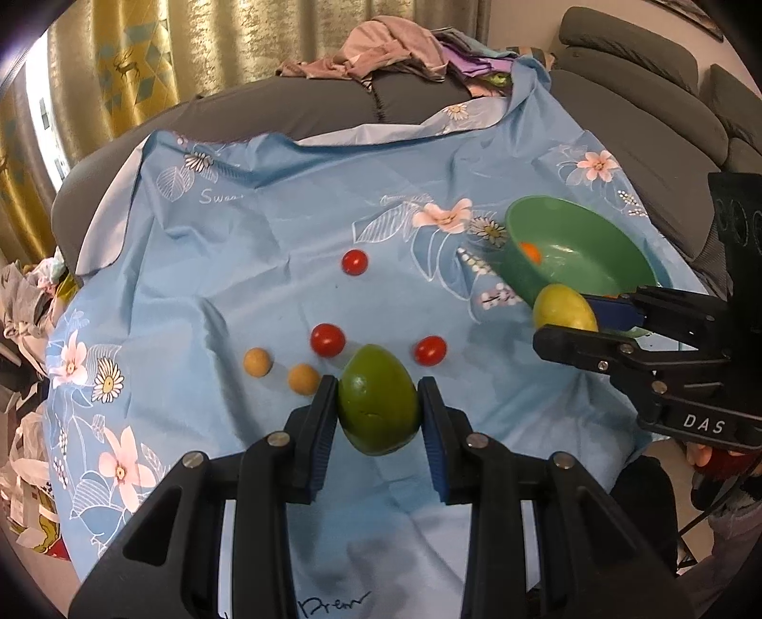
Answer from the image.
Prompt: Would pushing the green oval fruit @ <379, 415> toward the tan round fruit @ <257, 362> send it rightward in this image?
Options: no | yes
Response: no

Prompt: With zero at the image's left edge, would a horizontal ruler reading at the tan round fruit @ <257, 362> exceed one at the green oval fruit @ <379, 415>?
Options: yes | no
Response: no

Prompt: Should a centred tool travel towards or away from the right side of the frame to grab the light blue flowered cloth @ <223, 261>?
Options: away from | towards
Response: away from

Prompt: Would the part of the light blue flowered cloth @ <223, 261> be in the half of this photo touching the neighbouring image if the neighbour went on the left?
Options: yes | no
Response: yes

